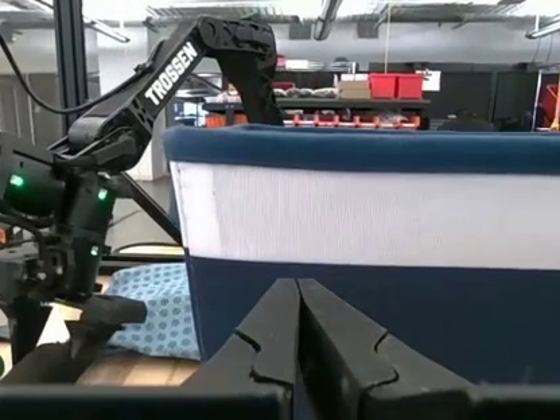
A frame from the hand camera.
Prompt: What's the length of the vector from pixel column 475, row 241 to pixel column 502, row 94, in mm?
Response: approximately 4043 millimetres

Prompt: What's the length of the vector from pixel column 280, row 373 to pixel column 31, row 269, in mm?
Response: approximately 385 millimetres

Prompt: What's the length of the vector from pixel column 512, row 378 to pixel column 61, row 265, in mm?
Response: approximately 377 millimetres

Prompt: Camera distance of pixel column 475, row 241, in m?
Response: approximately 0.124 metres

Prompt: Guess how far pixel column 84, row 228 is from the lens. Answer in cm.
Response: approximately 41.5 centimetres

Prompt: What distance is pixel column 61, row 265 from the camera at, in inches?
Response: approximately 15.5 inches

